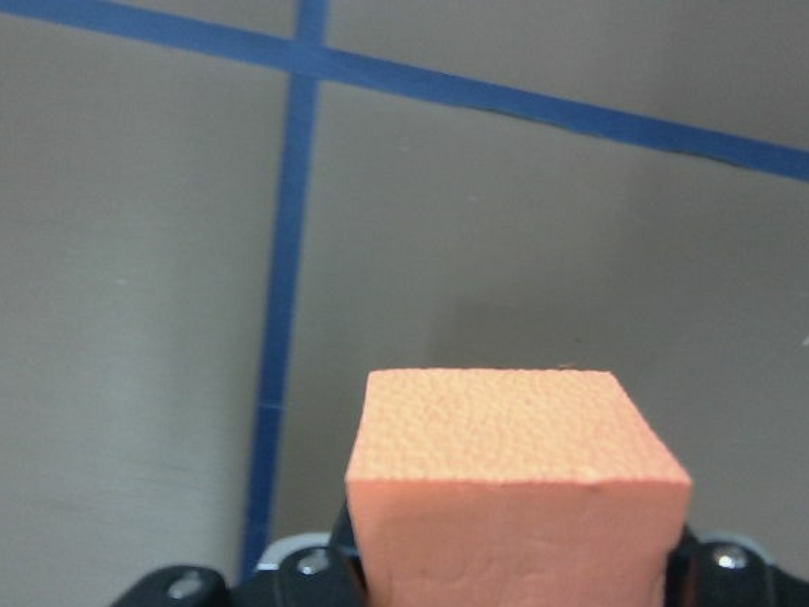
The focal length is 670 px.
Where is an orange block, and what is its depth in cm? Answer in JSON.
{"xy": [518, 499], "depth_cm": 11.7}
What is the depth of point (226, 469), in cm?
22.5
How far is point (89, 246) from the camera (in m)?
0.21
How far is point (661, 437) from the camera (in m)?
0.23
